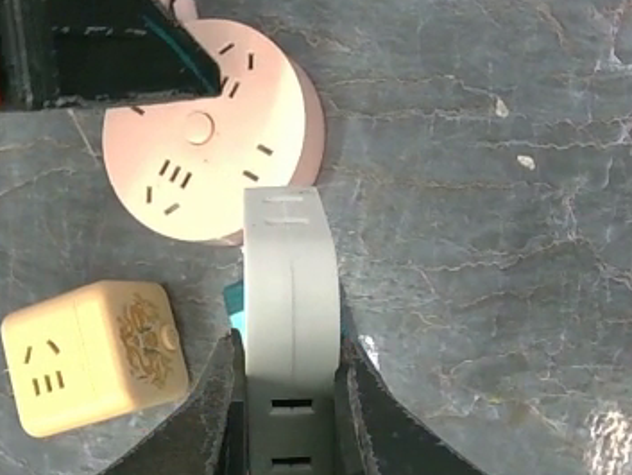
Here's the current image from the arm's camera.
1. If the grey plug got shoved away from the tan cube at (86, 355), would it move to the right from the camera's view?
yes
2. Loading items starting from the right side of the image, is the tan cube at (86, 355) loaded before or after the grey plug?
after
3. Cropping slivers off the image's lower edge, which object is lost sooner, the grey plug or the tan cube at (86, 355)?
the tan cube
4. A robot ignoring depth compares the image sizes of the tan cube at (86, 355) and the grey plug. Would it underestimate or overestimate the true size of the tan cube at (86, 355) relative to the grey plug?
underestimate
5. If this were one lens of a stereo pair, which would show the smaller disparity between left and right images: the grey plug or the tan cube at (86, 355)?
the tan cube
